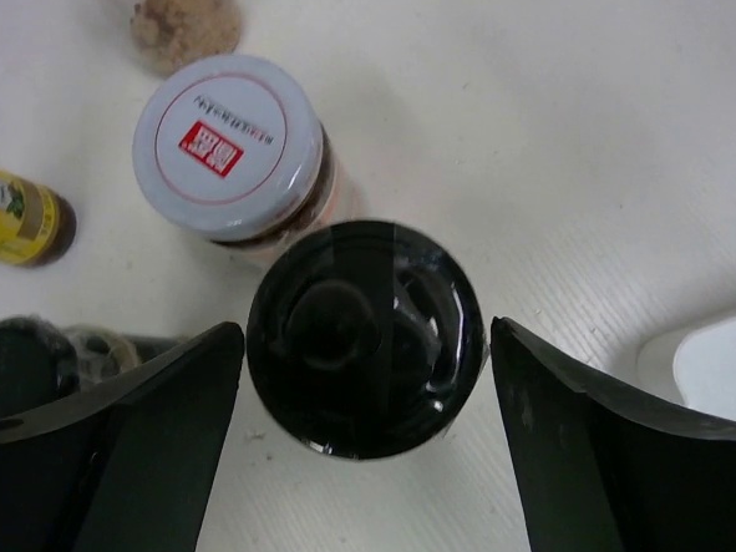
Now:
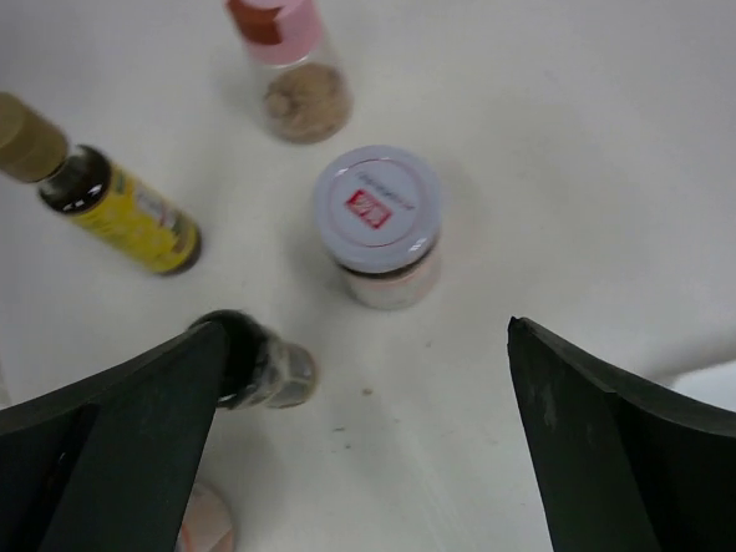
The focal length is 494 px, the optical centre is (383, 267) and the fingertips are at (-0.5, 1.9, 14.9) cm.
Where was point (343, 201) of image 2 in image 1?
[175, 142]
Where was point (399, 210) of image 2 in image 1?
[253, 145]
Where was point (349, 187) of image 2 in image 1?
[182, 121]
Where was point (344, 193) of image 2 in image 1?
[176, 131]
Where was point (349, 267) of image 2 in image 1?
[202, 235]
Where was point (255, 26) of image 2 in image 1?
out of view
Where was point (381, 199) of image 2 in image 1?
[227, 133]
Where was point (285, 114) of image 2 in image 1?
[156, 42]
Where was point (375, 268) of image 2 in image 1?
[232, 234]
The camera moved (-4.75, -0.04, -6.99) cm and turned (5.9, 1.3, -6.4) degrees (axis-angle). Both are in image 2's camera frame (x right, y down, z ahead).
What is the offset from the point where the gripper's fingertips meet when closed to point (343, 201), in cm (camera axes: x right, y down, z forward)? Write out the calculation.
In image 1: (175, 142)
Lens distortion: small
With the camera's turn undone = (175, 142) rotated by (-5.9, -1.3, 6.4) degrees = (179, 171)
Parallax in x = 179 - 343 = -164 px
Pixels from centre = 179 - 383 = -204 px
Depth = (focal length * move right - pixels from centre * move ahead) / parallax = (494 * (-4.75) - (-204) * (-6.99)) / (-164) = (-2346.5 - 1425.96) / (-164) = -3772.46 / (-164) = 23.0 cm
Right of the camera = (x - centre x) * depth / focal length = (343 - 383) * 23.0 / 494 = -1.9 cm
Down from the camera = (y - centre y) * depth / focal length = (201 - 267) * 23.0 / 494 = -3.1 cm
From the fingertips = (right, down, depth) - fingertips = (-1.9, -3.1, 23.0) - (-0.5, 1.9, 14.9) = (-1.4, -5.0, 8.1) cm
Between the fingers? no
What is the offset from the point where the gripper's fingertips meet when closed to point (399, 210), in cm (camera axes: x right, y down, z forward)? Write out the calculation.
In image 1: (253, 145)
Lens distortion: small
With the camera's turn undone = (253, 145) rotated by (-5.9, -1.3, 6.4) degrees = (255, 183)
Parallax in x = 255 - 399 = -144 px
Pixels from centre = 255 - 383 = -128 px
Depth = (focal length * move right - pixels from centre * move ahead) / parallax = (494 * (-4.75) - (-128) * (-6.99)) / (-144) = (-2346.5 - 894.72) / (-144) = -3241.22 / (-144) = 22.5 cm
Right of the camera = (x - centre x) * depth / focal length = (399 - 383) * 22.5 / 494 = 0.7 cm
Down from the camera = (y - centre y) * depth / focal length = (210 - 267) * 22.5 / 494 = -2.6 cm
From the fingertips = (right, down, depth) - fingertips = (0.7, -2.6, 22.5) - (-0.5, 1.9, 14.9) = (1.2, -4.5, 7.6) cm
Between the fingers? no
